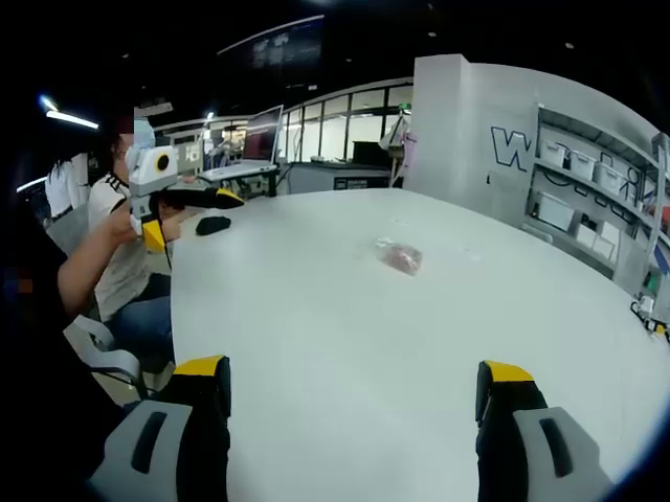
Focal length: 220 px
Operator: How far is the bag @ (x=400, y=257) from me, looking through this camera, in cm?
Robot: The bag @ (x=400, y=257) sits 41.6cm from the camera.
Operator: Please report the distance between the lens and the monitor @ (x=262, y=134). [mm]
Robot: The camera is separated from the monitor @ (x=262, y=134) by 737mm.
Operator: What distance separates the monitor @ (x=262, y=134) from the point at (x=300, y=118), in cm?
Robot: The distance of the monitor @ (x=262, y=134) from the point at (x=300, y=118) is about 488.1cm.
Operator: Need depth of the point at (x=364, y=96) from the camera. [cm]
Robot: In camera coordinates, the point at (x=364, y=96) has a depth of 336.2cm.
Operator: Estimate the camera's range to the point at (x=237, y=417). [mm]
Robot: From the viewpoint of this photo, the point at (x=237, y=417) is 137mm away.
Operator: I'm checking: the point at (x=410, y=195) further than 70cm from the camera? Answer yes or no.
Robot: yes
